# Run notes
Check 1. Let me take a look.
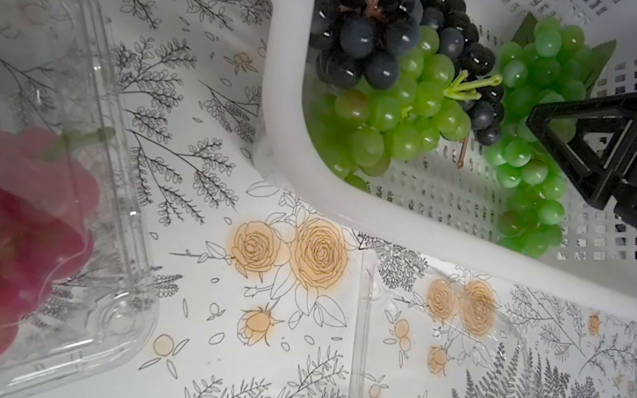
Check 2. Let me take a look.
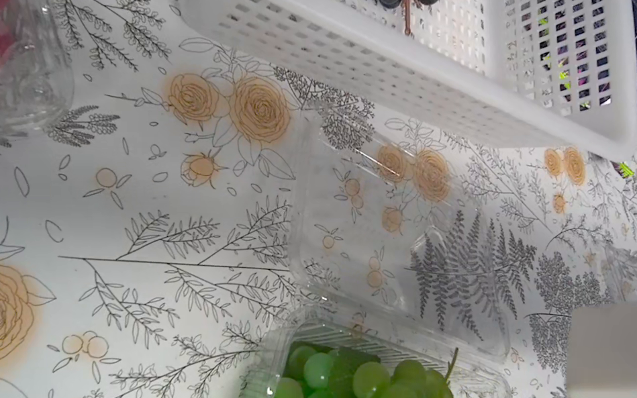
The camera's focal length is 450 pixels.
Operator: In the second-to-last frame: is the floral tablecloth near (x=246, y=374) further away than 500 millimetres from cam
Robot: No.
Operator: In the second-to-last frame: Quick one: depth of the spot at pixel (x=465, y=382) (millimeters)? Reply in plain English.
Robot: The spot at pixel (x=465, y=382) sits about 317 millimetres away.
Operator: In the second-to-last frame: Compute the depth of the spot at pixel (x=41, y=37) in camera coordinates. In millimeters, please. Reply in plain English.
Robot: Somewhere near 207 millimetres.
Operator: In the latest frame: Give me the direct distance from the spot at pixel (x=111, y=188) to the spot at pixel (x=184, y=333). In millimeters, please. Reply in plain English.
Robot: The distance is about 78 millimetres.
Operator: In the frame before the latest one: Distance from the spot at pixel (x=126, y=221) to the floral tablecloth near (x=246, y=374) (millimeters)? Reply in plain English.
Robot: About 93 millimetres apart.
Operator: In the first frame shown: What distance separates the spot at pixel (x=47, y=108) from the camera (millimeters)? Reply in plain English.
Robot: Around 203 millimetres.
